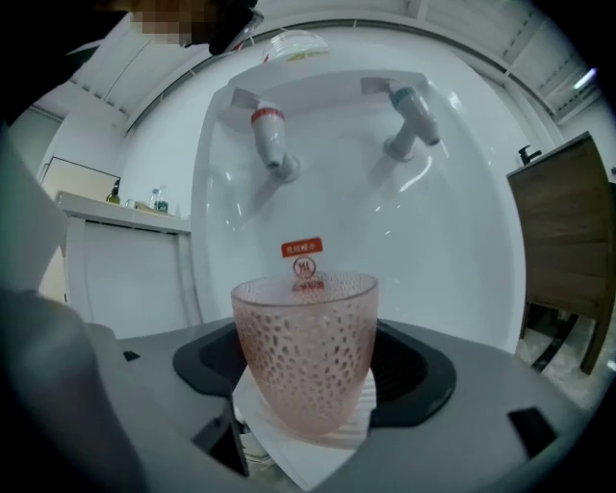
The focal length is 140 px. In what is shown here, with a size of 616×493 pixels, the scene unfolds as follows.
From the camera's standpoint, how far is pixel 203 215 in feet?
0.342

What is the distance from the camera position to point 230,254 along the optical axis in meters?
0.111

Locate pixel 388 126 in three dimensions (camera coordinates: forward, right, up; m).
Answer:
(0.107, 0.077, 0.114)

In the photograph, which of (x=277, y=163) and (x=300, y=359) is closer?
(x=300, y=359)

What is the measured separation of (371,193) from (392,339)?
10.2 cm

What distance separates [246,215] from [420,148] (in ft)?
0.568

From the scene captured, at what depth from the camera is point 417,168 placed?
102mm

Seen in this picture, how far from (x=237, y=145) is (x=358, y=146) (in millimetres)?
123

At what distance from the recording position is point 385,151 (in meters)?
0.108

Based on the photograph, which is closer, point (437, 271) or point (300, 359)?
point (300, 359)

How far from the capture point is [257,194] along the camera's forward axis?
127 millimetres

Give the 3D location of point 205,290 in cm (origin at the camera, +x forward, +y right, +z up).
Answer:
(9.9, -8.2, -3.6)

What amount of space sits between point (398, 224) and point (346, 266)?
5.4 cm

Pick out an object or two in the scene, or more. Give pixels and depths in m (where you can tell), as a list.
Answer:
- white water dispenser [451, 240]
- pink dimpled cup [306, 347]: 0.049 m

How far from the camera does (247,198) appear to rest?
4.97 inches

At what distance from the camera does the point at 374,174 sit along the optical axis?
0.358 feet

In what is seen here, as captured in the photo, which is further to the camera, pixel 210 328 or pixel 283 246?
pixel 283 246

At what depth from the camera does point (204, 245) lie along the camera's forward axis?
102mm
